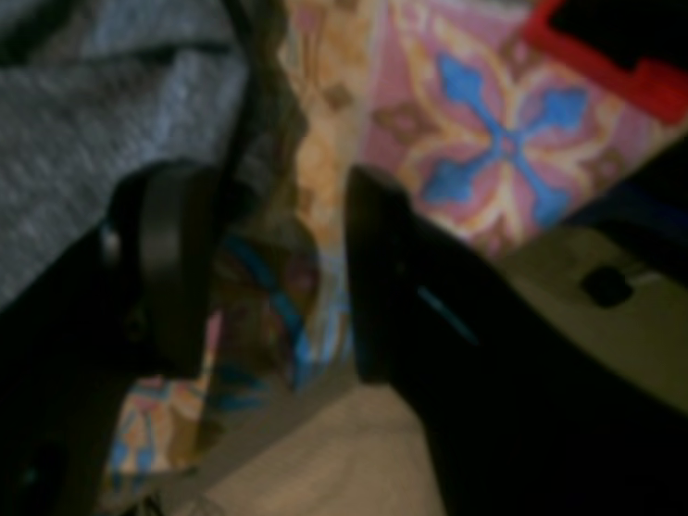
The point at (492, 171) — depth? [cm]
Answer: ~15.9 cm.
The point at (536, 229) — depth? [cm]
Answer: ~16.0 cm.
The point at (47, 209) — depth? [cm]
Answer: ~12.3 cm.
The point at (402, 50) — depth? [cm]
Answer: ~15.9 cm.
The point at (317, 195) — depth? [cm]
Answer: ~15.0 cm.
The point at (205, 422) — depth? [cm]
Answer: ~13.5 cm.
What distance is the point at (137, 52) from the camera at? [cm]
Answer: ~12.5 cm.
